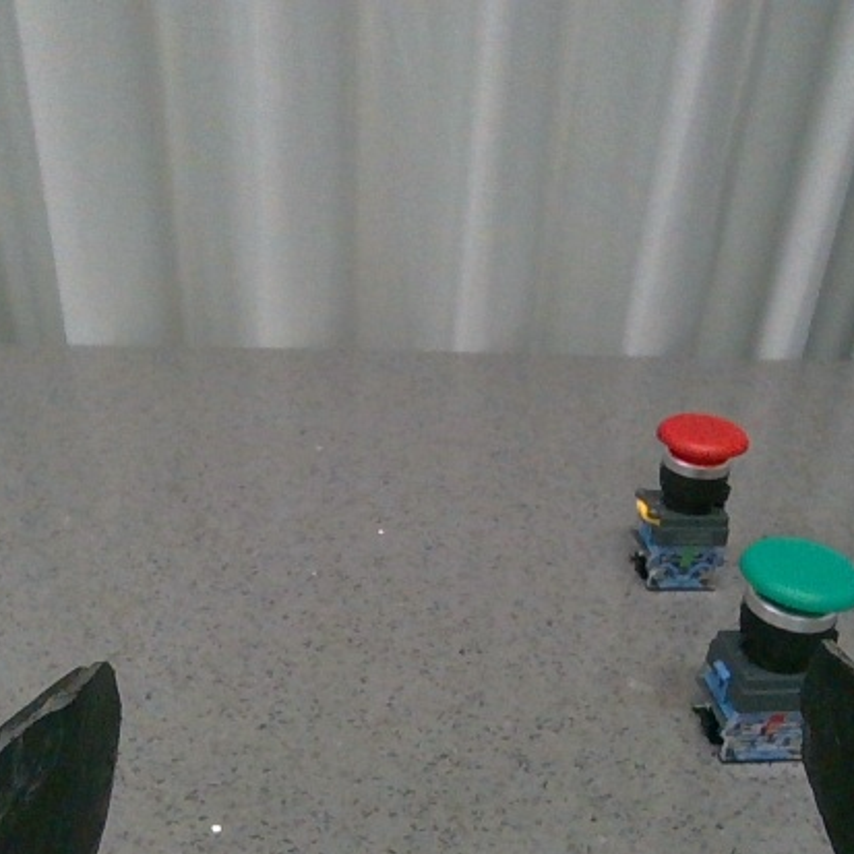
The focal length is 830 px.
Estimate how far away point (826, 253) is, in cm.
63.9
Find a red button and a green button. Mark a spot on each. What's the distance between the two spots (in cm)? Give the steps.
Red button: pixel (697, 439), depth ~ 35.4 cm
Green button: pixel (805, 577), depth ~ 26.7 cm
Offset across the image ~ 5.2 cm
Depth offset = 35.4 - 26.7 = 8.7 cm
Straight-line distance = sqrt(offset across the image**2 + depth offset**2) = sqrt(5.2**2 + 8.7**2) = 10.1 cm
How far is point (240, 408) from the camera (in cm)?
57.7
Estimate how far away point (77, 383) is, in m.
0.620
